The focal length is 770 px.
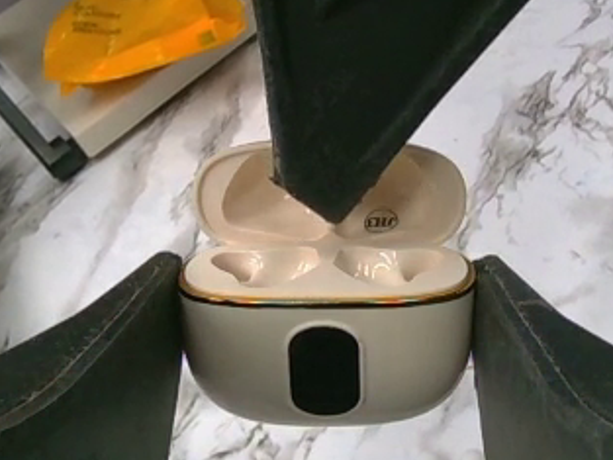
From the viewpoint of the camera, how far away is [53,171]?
540 mm

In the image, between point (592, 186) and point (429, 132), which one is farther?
point (429, 132)

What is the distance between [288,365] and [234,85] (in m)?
0.44

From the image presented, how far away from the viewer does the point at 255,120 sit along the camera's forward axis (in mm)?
520

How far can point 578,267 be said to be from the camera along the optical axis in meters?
0.36

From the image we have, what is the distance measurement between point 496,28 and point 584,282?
0.889ft

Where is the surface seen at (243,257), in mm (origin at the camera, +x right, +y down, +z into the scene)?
(-11, 5, 141)

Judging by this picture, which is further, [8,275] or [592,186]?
[8,275]

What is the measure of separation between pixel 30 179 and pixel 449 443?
37.5cm

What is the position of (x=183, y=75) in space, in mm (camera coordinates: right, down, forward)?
(-88, -111, 552)

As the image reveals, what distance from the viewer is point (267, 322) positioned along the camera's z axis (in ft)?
0.43

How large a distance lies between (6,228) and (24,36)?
0.20 m

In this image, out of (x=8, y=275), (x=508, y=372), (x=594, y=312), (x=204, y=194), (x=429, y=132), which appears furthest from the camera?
(x=8, y=275)

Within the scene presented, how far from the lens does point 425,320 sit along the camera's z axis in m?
0.13

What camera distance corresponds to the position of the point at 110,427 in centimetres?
10.4

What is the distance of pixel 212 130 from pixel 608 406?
470mm

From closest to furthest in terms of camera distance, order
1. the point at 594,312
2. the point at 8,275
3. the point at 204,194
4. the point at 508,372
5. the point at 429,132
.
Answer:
the point at 508,372
the point at 204,194
the point at 594,312
the point at 429,132
the point at 8,275

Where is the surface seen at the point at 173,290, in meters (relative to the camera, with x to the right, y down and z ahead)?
(-0.023, 0.010, 0.136)

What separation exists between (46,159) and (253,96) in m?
0.15

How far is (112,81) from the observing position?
0.56 metres

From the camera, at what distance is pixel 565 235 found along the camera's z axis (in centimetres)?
37.7

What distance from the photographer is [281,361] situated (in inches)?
5.18

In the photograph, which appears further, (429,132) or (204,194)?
(429,132)
